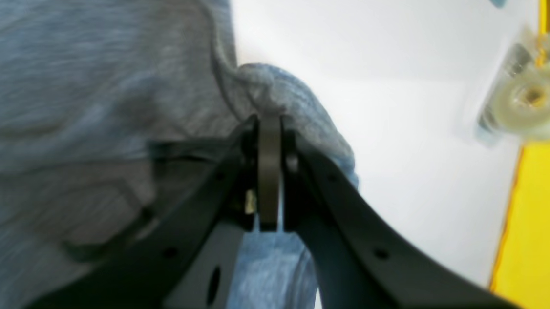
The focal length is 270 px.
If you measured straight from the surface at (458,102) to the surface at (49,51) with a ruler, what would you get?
30.8 centimetres.
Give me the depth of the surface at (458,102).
24.3 centimetres.
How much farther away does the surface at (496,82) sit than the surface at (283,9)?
6.8 centimetres.
